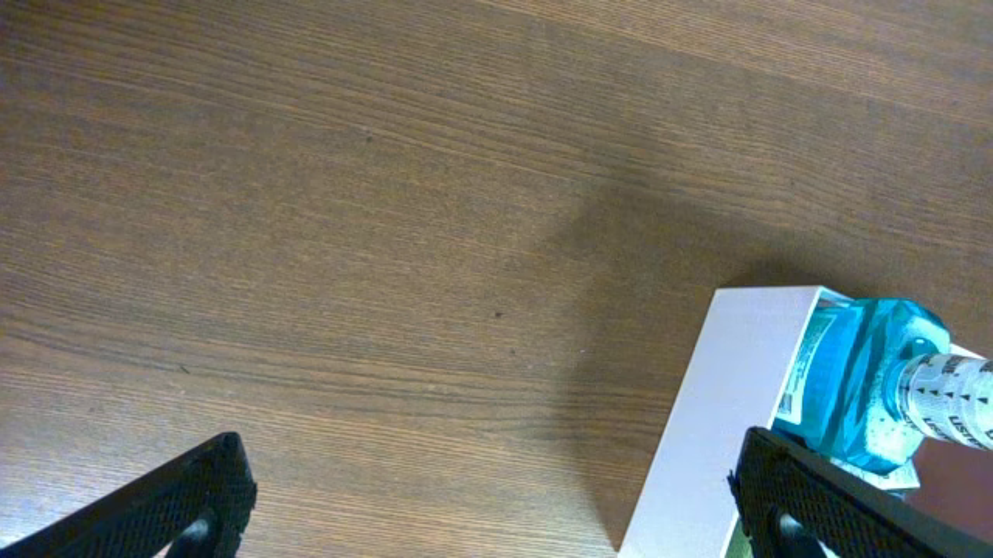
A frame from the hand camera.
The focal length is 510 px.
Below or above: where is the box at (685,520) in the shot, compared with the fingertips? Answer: below
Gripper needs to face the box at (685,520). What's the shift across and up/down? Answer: right 10.7 cm and down 17.6 cm
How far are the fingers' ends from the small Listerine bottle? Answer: 19.5 cm
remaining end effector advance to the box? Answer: 12.5 cm
